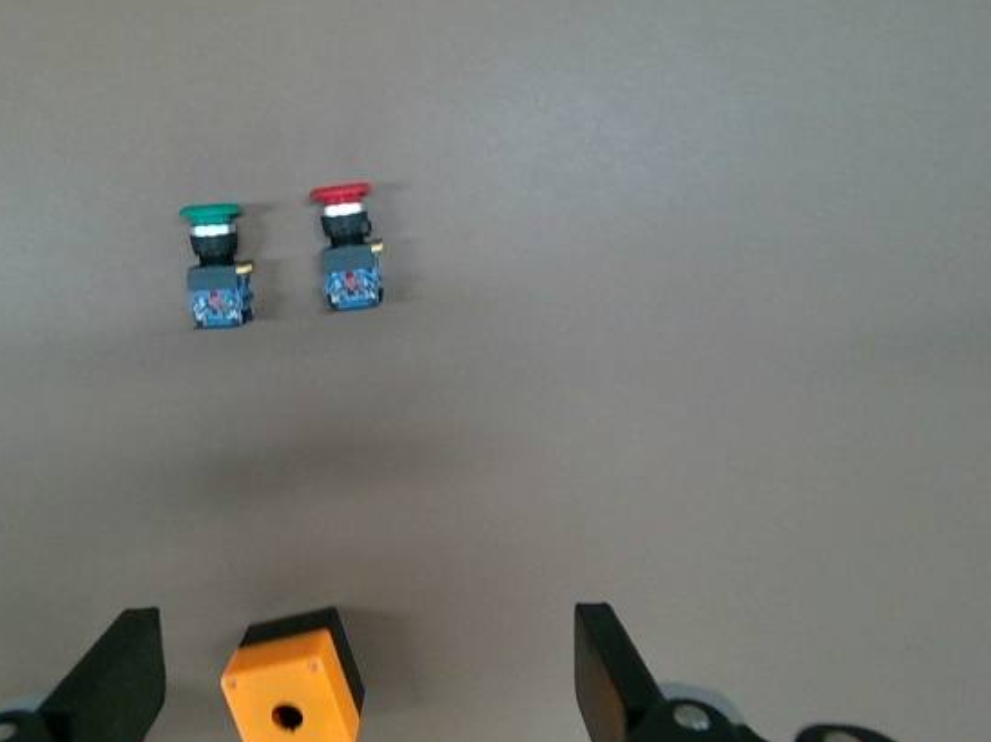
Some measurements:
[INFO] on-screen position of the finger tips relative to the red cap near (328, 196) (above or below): below
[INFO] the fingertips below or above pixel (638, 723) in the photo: above
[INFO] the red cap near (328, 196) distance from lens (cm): 43.0
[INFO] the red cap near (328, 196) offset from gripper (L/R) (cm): left: 3.9
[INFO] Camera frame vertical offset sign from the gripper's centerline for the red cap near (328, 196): up
